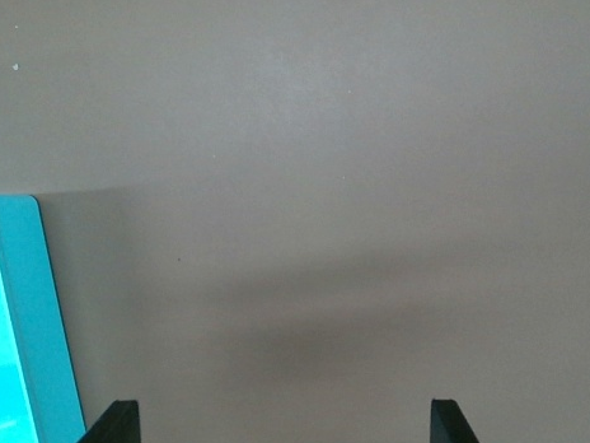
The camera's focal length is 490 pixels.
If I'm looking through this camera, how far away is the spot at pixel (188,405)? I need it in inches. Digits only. 23.5
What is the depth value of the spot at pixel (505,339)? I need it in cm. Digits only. 56.9
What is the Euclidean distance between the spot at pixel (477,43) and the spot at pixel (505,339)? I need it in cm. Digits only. 33.9
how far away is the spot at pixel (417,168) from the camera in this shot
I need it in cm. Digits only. 54.7
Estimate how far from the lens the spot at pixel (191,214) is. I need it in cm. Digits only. 56.5
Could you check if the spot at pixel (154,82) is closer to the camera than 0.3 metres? No.
